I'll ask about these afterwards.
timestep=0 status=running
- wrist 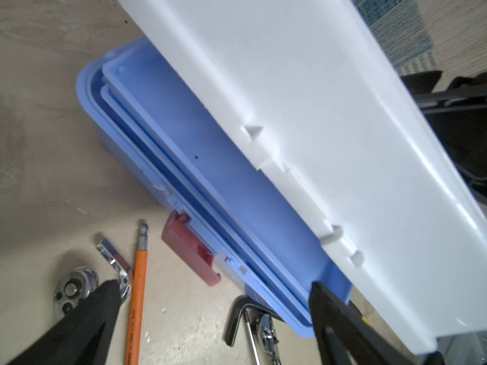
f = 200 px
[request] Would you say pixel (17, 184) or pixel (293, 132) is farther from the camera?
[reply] Pixel (17, 184).
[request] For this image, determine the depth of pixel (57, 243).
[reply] 14.7 cm.
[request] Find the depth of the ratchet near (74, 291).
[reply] 13.4 cm.
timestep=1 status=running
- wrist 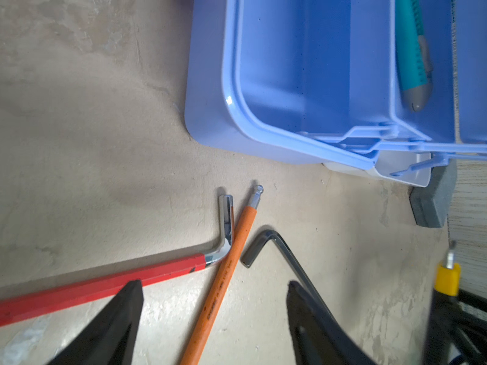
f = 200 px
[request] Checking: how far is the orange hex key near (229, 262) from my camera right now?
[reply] 16.6 cm.
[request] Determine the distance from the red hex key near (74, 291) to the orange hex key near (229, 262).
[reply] 10.4 cm.
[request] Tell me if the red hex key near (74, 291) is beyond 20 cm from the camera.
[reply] No.
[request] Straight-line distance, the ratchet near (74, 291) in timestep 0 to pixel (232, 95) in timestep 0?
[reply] 16.8 cm.
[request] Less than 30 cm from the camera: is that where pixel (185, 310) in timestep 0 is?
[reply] Yes.
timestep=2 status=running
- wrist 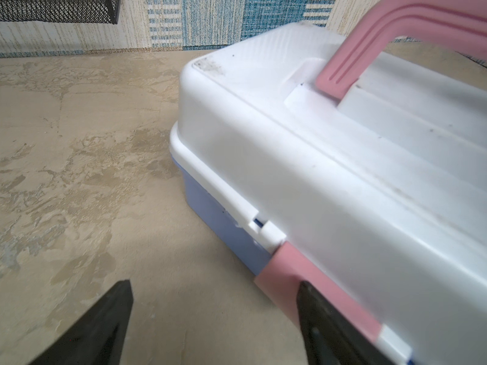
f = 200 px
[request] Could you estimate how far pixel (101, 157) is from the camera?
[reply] 21.7 cm.
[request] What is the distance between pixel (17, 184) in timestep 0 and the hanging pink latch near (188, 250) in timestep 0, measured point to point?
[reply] 14.7 cm.
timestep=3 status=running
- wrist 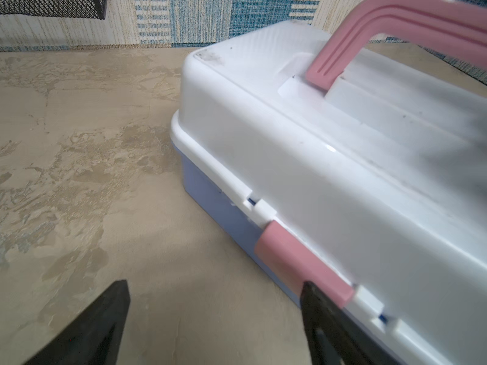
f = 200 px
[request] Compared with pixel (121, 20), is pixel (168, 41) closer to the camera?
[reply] No.
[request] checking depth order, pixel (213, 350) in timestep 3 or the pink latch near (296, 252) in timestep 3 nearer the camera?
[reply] The pink latch near (296, 252) in timestep 3.
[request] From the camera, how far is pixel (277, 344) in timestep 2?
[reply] 15.7 cm.
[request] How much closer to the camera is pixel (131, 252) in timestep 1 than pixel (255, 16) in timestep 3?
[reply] 32.4 cm.
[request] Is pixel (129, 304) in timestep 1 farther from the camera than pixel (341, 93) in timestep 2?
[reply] No.
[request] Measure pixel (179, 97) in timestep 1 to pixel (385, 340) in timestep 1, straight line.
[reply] 42.5 cm.
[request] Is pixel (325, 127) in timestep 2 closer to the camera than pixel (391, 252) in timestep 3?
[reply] No.
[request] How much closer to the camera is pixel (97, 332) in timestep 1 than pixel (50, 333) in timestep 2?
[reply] 6.8 cm.
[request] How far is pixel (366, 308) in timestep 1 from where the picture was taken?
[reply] 31.7 cm.
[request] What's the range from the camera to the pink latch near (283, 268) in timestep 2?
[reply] 10.4 cm.
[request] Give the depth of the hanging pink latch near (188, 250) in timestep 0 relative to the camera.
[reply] 14.5 cm.
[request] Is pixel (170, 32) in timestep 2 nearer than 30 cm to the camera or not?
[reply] No.
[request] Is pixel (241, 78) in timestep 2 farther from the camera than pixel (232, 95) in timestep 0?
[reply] Yes.
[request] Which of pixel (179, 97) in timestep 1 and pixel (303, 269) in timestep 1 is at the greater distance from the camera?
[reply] Pixel (303, 269) in timestep 1.
